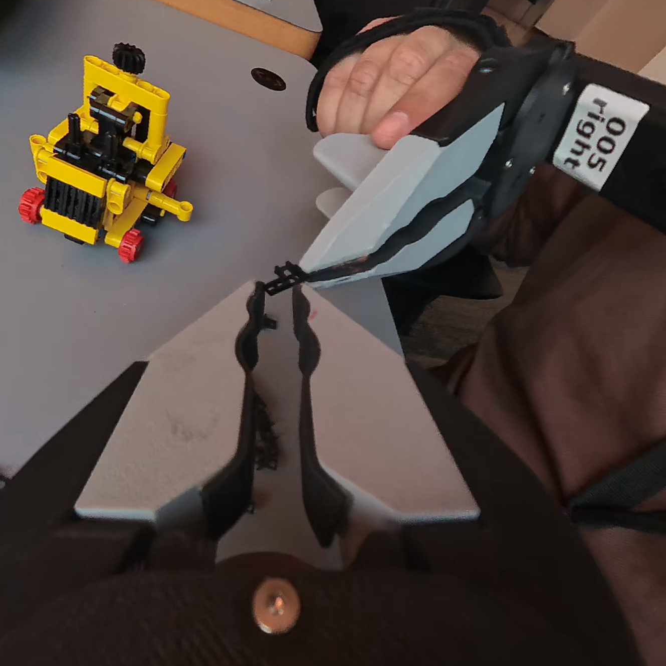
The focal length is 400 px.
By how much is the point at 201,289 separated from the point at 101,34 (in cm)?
25.2

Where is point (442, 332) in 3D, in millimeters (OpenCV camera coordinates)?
(376, -5, 1526)

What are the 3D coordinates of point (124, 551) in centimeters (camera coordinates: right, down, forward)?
(-3.1, 3.2, 5.6)

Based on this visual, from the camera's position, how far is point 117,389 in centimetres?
8.2

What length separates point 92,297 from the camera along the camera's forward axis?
0.586ft

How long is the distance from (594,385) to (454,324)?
136.5cm

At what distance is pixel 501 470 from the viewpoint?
76 mm

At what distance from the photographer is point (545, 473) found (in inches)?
10.07

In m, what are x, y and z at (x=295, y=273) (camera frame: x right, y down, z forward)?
(-0.015, -0.022, 0.146)

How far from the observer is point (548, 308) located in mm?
297

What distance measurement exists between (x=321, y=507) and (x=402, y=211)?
0.111 metres

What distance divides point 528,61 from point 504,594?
0.584 feet

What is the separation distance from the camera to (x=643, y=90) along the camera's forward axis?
190 mm

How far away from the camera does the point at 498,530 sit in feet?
0.218

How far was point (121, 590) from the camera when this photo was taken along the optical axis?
4.9cm

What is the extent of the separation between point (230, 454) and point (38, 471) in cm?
3.3

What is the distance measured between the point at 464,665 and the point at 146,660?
0.035 meters

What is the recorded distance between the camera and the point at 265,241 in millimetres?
255
